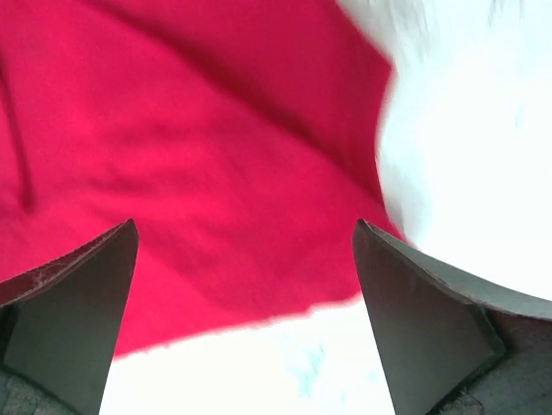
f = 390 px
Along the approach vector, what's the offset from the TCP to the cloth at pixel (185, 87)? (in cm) Roughly 8.5 centimetres.
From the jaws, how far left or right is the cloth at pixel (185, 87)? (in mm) Estimate: 30 millimetres to the left.
